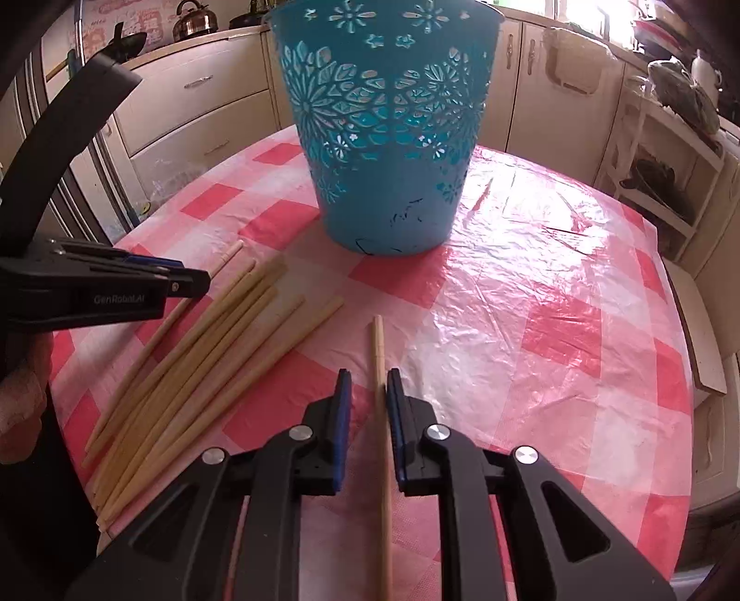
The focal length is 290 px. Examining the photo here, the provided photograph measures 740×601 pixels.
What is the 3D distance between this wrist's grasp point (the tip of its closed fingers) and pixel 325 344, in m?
0.034

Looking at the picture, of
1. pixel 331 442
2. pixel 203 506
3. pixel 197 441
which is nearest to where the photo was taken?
pixel 203 506

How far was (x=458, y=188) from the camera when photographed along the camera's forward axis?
158 mm

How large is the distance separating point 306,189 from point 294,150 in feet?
0.373

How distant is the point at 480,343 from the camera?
0.141 metres

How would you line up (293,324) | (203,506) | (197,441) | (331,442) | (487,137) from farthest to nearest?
(487,137), (293,324), (197,441), (331,442), (203,506)

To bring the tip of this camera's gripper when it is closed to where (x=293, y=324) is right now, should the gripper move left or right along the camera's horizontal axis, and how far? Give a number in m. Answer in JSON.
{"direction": "left", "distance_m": 0.044}

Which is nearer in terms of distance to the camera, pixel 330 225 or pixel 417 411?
pixel 417 411

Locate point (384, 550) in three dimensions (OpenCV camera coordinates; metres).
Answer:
(0.006, 0.094, 0.081)

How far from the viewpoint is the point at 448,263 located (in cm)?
17.8

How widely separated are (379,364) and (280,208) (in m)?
0.168

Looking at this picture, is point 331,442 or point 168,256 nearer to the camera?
point 331,442

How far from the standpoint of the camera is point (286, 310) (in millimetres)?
159

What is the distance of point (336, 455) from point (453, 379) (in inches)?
2.97

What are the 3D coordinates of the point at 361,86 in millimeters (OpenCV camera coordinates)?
(-3, -95, 93)

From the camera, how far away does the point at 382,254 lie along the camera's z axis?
0.182 m

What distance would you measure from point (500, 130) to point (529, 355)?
40.62 inches

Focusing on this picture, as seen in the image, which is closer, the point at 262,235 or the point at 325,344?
the point at 325,344

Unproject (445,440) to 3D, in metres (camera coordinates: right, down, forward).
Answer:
(0.022, 0.037, 0.074)

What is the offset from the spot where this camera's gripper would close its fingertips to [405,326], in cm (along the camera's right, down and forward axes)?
(1.8, -2.8, 2.1)

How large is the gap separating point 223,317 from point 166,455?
0.089 metres

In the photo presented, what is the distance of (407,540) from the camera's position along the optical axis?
0.084 metres

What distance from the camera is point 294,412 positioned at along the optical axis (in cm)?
12.2

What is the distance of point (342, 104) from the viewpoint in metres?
0.103

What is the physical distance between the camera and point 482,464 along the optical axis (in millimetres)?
68

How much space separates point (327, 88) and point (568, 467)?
20.5 cm

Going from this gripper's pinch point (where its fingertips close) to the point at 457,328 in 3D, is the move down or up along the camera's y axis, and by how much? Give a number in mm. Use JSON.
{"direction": "up", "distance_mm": 27}
